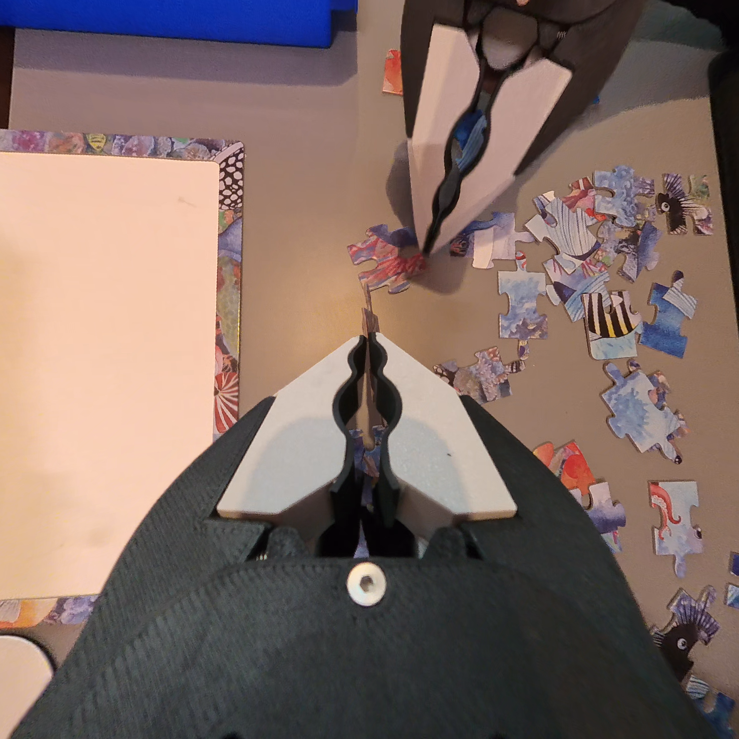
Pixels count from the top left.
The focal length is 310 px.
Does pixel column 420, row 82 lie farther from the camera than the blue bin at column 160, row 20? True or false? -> false
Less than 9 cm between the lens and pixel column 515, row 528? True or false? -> true
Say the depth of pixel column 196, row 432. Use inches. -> 7.6 in
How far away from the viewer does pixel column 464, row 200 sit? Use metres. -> 0.173 m
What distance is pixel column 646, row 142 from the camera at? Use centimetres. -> 23.3 cm
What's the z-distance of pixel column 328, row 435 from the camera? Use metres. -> 0.081 m
